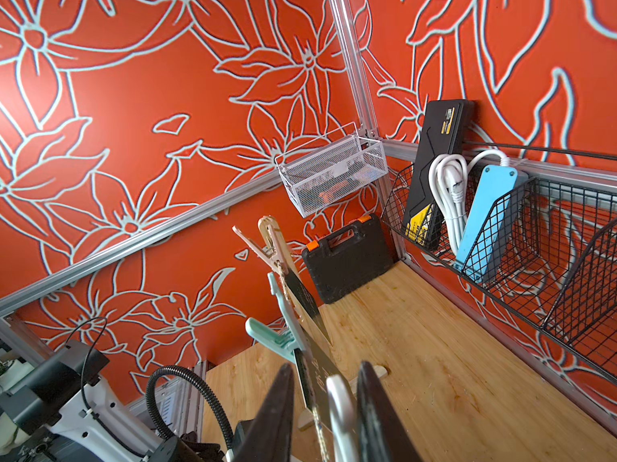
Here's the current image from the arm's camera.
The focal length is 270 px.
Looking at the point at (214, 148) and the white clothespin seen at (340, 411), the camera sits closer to the white clothespin seen at (340, 411).
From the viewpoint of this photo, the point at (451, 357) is 59.8cm away.
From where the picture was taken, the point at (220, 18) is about 61.5cm away.
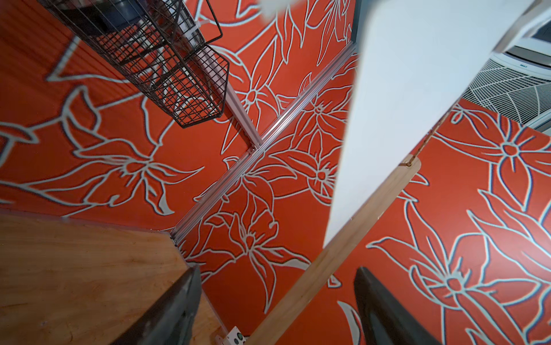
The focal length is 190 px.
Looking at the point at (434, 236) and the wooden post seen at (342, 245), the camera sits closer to the wooden post seen at (342, 245).
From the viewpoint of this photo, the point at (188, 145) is 50.2cm away.
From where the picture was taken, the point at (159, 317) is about 6.5cm away.
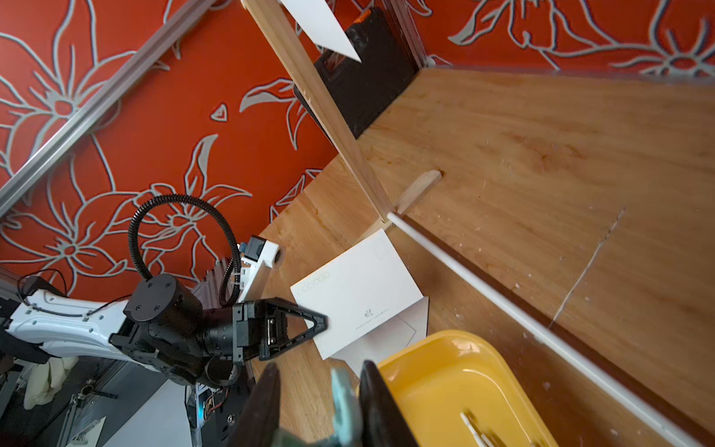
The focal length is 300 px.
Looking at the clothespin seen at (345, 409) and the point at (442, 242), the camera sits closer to the clothespin seen at (345, 409).
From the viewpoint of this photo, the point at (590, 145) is 44.7cm away.
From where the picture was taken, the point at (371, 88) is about 73.6cm away.
